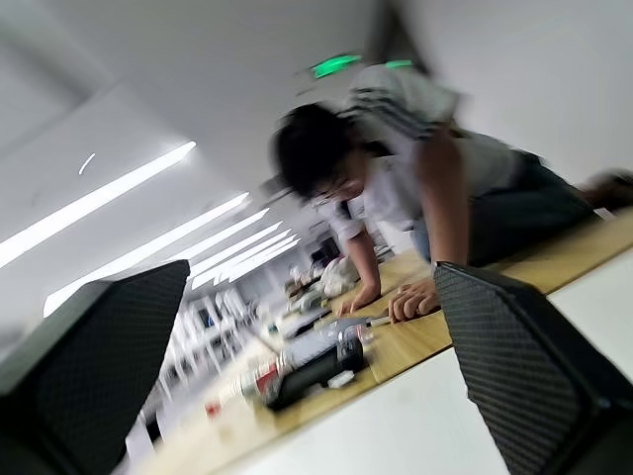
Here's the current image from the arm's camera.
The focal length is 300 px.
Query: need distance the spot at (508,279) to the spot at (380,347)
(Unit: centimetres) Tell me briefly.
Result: Going straight from the spot at (508,279) to the spot at (380,347) covers 54.0 cm.
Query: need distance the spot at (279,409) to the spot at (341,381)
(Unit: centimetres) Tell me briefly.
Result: Going straight from the spot at (279,409) to the spot at (341,381) covers 13.5 cm.
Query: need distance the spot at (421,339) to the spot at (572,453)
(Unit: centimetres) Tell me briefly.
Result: Going straight from the spot at (421,339) to the spot at (572,453) covers 48.6 cm.
